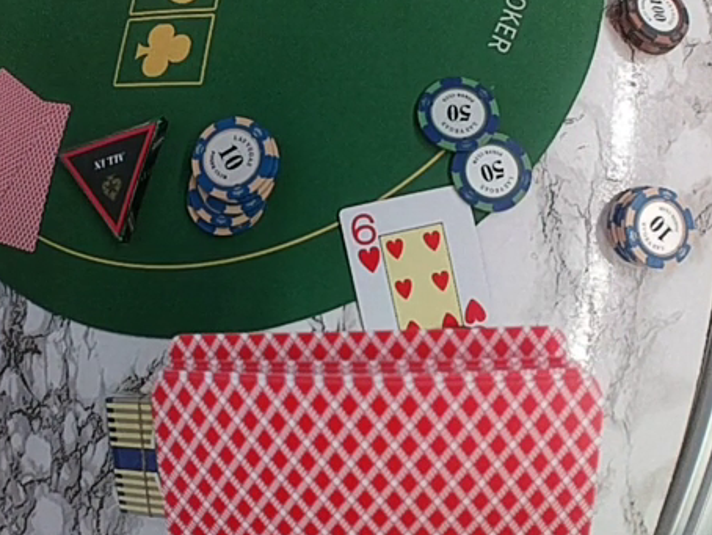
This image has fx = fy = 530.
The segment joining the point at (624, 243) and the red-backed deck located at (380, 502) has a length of 8.4in.
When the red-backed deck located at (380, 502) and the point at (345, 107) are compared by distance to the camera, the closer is the red-backed deck located at (380, 502).
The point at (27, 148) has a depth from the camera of 10.6in.
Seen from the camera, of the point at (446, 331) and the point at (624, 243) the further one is the point at (624, 243).
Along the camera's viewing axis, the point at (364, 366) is 2.8in out.
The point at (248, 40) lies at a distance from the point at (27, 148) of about 5.8in.
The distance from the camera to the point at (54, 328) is 10.5in.
